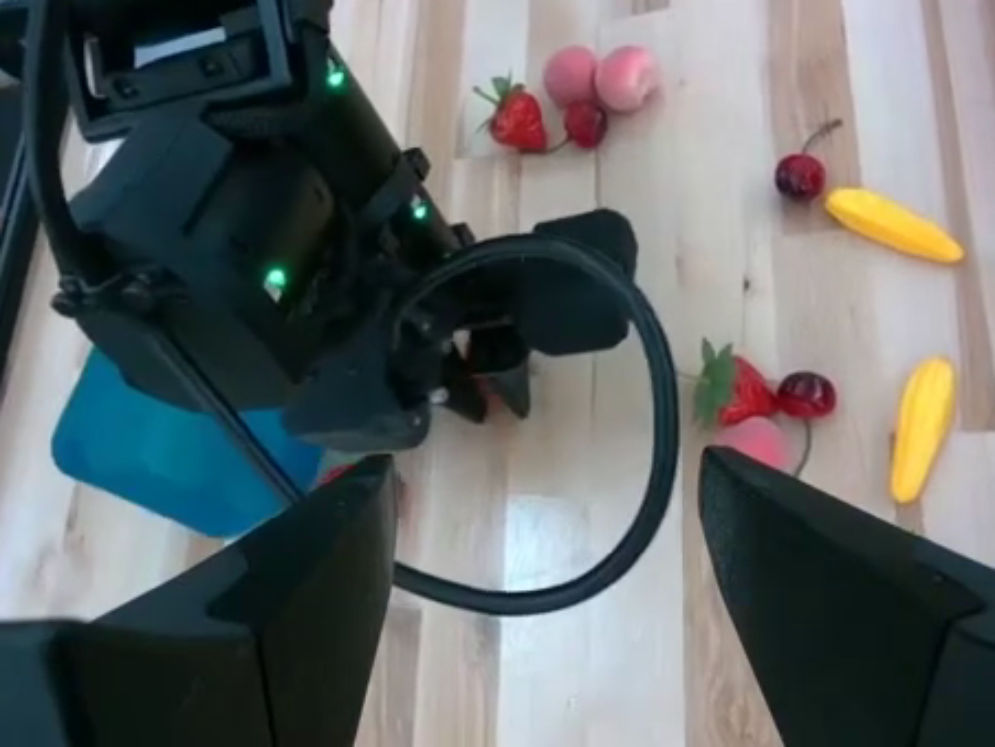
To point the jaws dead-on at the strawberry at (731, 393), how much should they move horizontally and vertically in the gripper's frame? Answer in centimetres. right: 10.0 cm, down: 6.6 cm
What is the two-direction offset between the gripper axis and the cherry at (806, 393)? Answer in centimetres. right: 13.4 cm, down: 6.7 cm
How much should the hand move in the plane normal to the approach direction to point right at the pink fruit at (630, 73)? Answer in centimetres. right: 7.1 cm, up: 6.8 cm
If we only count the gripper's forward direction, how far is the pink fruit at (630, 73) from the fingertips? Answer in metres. 0.317 m
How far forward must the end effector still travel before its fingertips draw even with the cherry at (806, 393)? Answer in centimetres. 19.4 cm
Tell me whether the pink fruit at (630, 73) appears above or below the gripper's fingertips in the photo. above
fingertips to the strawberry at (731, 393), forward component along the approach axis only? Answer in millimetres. 193 mm
